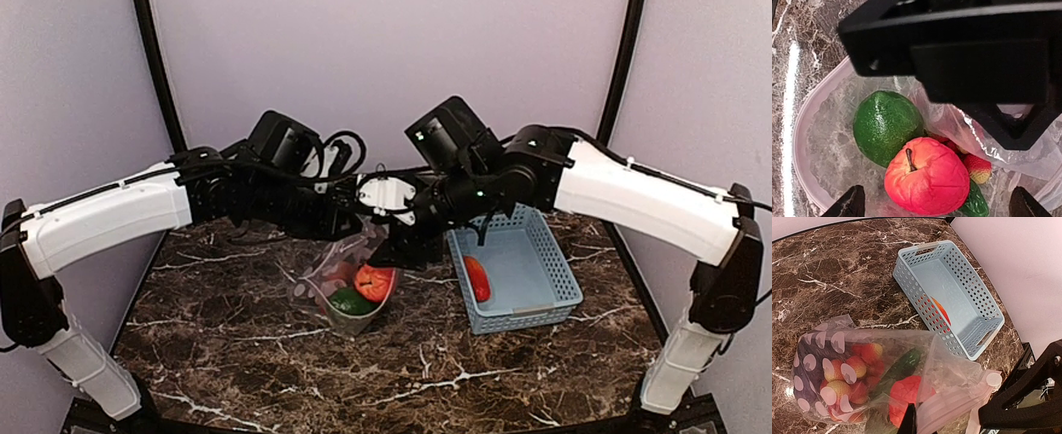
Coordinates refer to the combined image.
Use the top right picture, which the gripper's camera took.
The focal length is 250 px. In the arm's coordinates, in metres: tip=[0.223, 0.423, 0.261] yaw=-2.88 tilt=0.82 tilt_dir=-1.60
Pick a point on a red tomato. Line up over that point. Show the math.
Red tomato: at (927, 175)
Where the gripper would land: (902, 180)
Offset right in the picture: about 0.018 m
Offset up in the picture: about 0.005 m
Picture right, in the arm's axes = (cos(yaw), sin(yaw)) = (cos(-2.88), sin(-2.88)) = (-0.966, -0.259)
Picture up, in the arm's axes = (-sin(yaw), cos(yaw)) = (0.259, -0.966)
Move = offset right * picture right + offset up * picture up = 0.018 * (-0.966, -0.259) + 0.005 * (0.259, -0.966) = (-0.016, -0.009) m
Target = tip + move = (0.223, 0.423) + (-0.016, -0.009) = (0.207, 0.414) m
Length of the move = sqrt((-0.016)^2 + (-0.009)^2) = 0.018 m
Lined up already (within 0.02 m)? 0.018 < 0.02, so yes
